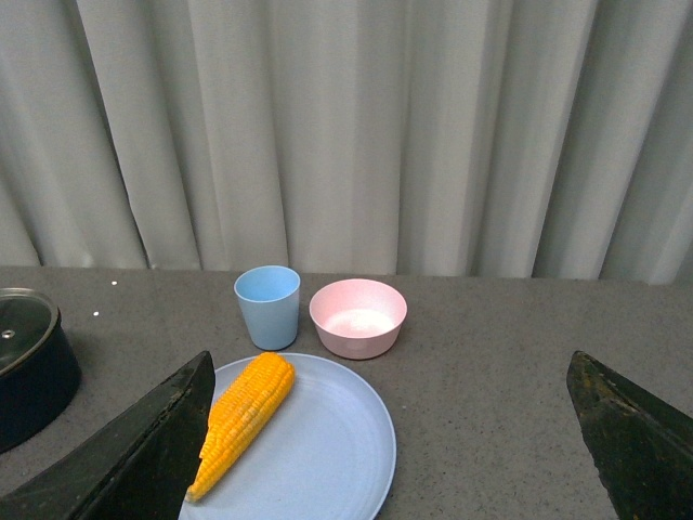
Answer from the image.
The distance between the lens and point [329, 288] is 56.4 centimetres.
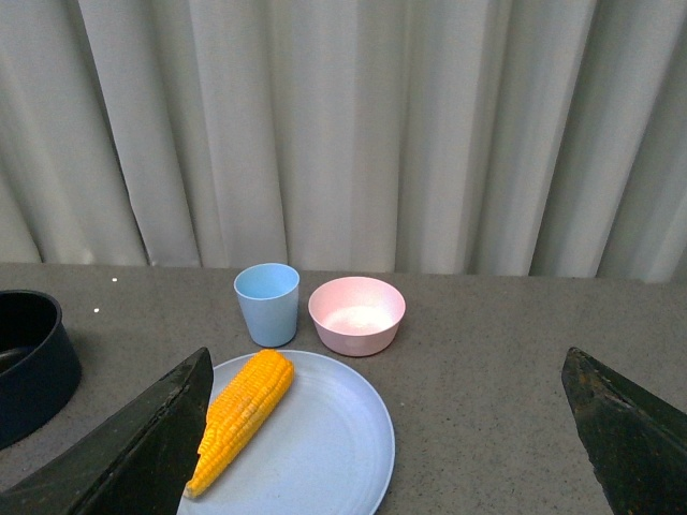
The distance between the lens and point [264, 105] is 54.8 centimetres.
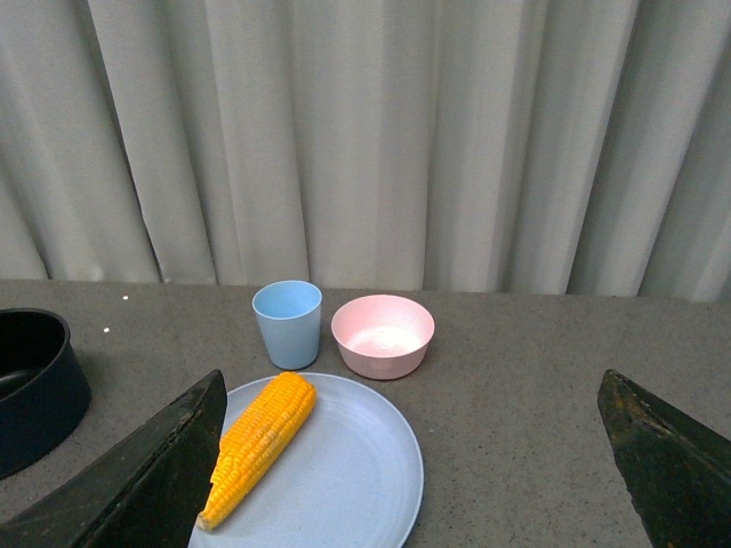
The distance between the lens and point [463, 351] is 55.0 centimetres.
